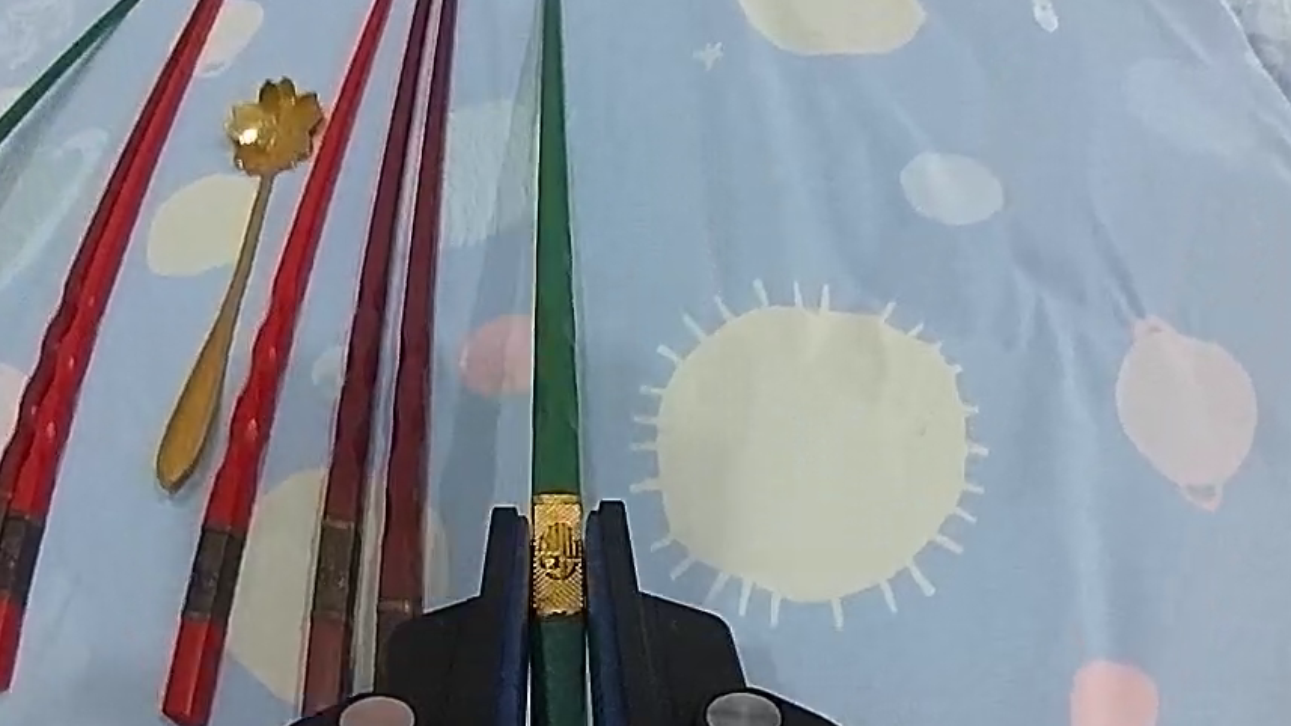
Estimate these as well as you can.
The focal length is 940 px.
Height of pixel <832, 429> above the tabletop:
0 inches
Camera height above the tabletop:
6 inches
